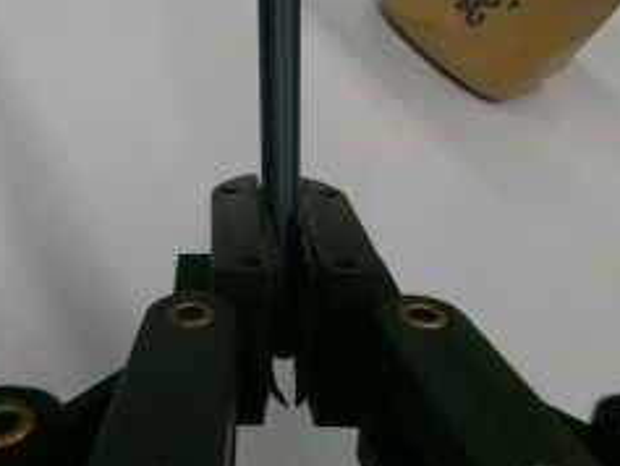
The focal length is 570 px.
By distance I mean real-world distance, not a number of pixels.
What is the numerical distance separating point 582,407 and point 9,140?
169 mm

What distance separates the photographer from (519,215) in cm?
20.3

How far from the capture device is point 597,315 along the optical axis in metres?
0.189

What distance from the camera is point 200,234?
0.488ft

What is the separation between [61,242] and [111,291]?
1.8 centimetres

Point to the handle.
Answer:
[275, 35]

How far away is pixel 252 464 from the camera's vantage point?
0.395 ft

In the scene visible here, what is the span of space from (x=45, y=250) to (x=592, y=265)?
17.1cm

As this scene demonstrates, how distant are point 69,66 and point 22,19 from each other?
0.026 meters

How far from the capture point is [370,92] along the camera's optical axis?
214 millimetres

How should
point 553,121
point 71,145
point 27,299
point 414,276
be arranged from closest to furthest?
point 27,299 < point 71,145 < point 414,276 < point 553,121

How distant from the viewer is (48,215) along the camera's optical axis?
134 millimetres

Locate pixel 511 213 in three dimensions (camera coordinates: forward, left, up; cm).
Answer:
(20.3, -6.6, 0.7)

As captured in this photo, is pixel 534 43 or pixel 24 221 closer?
pixel 24 221

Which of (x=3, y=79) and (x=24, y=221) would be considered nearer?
(x=24, y=221)

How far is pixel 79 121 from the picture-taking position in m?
0.155

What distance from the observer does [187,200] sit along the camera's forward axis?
15.4cm

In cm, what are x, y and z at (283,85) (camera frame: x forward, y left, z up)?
(8.0, 0.4, 2.1)
